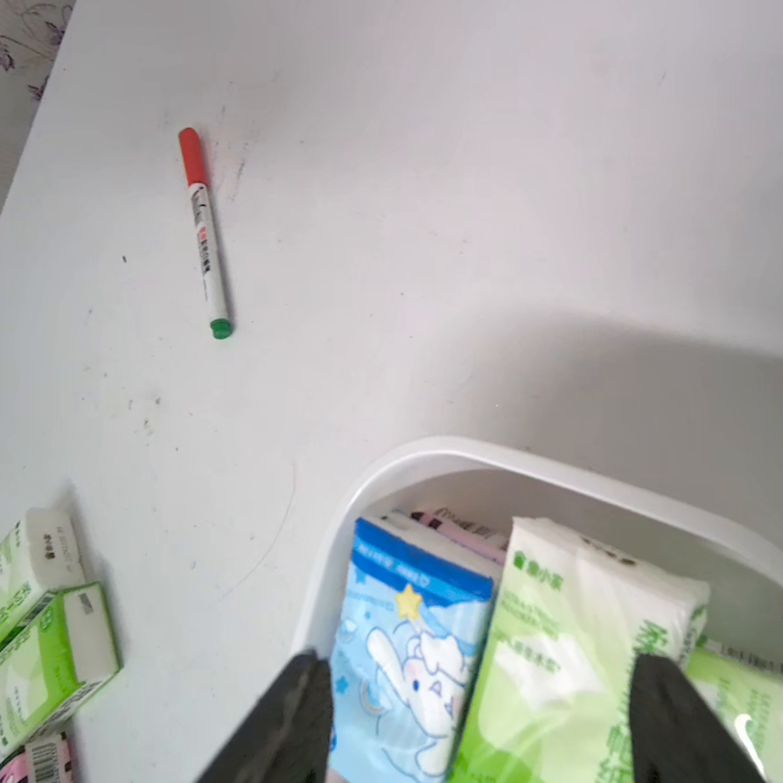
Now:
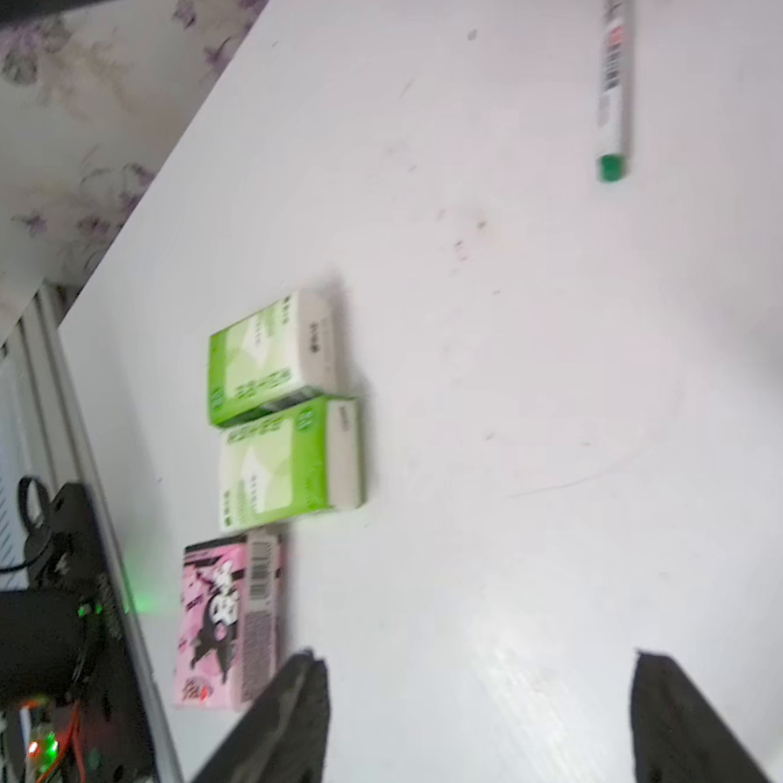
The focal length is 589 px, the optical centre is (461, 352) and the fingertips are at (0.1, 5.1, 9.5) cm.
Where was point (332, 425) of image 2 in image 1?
[71, 614]
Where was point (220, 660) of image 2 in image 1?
out of view
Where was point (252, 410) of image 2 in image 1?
[11, 633]
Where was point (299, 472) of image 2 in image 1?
[49, 667]
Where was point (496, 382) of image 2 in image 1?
[189, 520]
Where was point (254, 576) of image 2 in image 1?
[39, 779]
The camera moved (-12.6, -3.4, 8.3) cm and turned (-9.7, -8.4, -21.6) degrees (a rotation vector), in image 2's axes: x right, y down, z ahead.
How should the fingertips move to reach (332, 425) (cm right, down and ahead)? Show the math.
In image 1: (71, 614)
Lens distortion: small
Corrected for the turn = (71, 614) rotated by (9.7, 8.4, 21.6) degrees = (153, 363)
Parallax in x = 153 − 332 = -179 px
Pixels from centre = 153 − 461 = -308 px
Depth = (focal length × move right − pixels from centre × move ahead) ÷ parallax = (589 × (-12.6) − (-308) × 8.3) ÷ (-179) = (-7421.4 − (-2556.4)) ÷ (-179) = -4865 ÷ (-179) = 27.2 cm
Right of the camera ≈ -6.0 cm
Down from the camera ≈ 3.1 cm
From the fingertips = (right, down, depth) − fingertips = (-6.0, 3.1, 27.2) − (0.1, 5.1, 9.5) = (-6.1, -2.0, 17.7) cm
If I closed now, would that point be between the fingertips? no
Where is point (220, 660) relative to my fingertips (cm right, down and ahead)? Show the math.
In image 1: out of view, so can't triangulate
Depth by eye ≈ 27.2 cm
Right of the camera ≈ -11.2 cm
Down from the camera ≈ 13.3 cm
From the fingertips = (right, down, depth) − fingertips = (-11.2, 13.3, 27.2) − (0.1, 5.1, 9.5) = (-11.3, 8.2, 17.7) cm
If I closed now, would that point be between the fingertips? no
